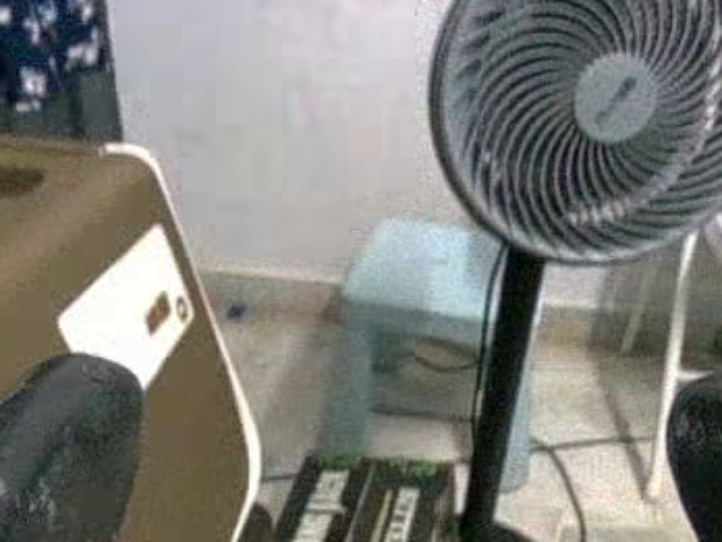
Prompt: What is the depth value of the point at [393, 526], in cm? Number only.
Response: 92.9

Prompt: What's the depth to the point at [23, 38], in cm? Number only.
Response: 95.6

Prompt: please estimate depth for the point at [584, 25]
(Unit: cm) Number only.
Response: 61.6

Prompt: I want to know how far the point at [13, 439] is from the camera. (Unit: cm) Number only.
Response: 7.2

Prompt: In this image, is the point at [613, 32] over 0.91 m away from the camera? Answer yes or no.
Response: No.

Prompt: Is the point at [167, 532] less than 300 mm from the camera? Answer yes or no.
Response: No.

